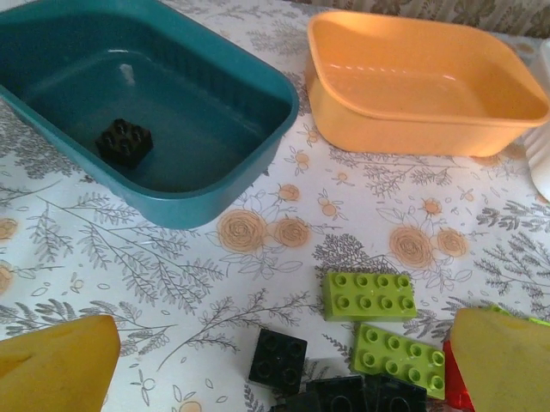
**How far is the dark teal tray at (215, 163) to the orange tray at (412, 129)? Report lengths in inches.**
About 7.1 inches.

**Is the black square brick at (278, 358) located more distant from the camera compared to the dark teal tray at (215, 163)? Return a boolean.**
False

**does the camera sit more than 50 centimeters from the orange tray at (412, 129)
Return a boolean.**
False

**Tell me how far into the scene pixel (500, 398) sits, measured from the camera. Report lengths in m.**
About 0.074 meters.

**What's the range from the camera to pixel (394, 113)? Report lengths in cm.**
About 28.3 centimeters.

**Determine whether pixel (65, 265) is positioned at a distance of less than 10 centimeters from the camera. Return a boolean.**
False

